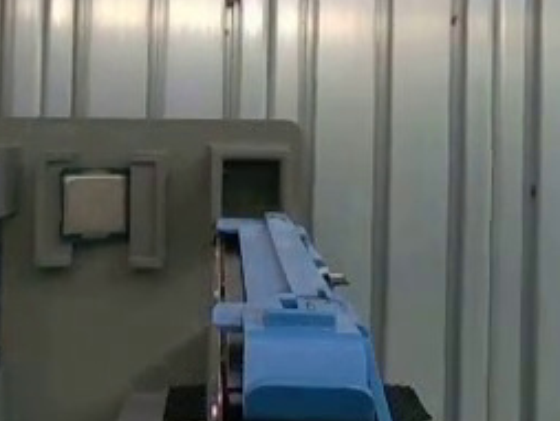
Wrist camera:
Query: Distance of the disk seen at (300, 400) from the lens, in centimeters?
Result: 12.1 centimeters
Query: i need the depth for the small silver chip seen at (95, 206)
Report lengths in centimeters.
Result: 44.3 centimeters
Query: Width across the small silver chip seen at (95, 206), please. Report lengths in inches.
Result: 1.3 inches
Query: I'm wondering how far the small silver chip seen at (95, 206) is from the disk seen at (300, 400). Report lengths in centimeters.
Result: 33.1 centimeters
